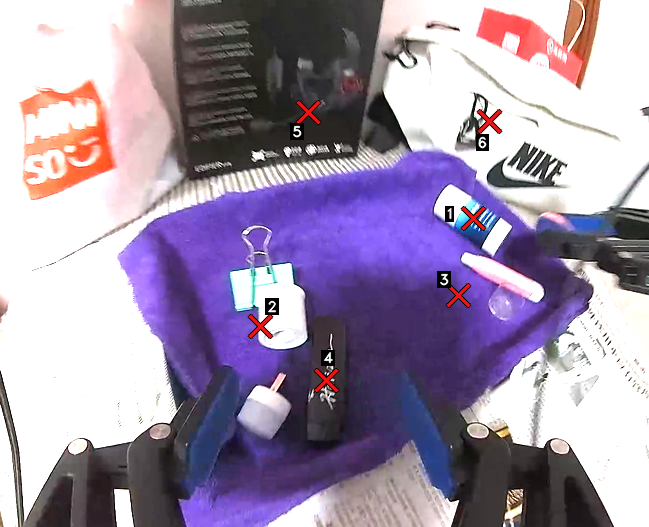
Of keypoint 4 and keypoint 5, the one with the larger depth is keypoint 5.
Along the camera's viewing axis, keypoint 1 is 257mm out.
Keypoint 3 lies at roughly 229mm from the camera.
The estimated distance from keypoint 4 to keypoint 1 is 201mm.
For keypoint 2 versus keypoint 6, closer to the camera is keypoint 2.
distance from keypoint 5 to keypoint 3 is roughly 242mm
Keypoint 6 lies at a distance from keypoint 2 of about 329mm.
